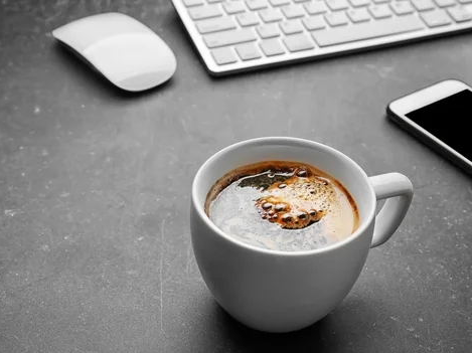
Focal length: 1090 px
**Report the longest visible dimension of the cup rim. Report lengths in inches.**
4.1

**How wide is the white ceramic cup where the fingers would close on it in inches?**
4.7

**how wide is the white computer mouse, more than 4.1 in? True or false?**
false

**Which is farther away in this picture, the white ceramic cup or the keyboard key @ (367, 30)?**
keyboard key

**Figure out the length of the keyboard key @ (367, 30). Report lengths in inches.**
3.4

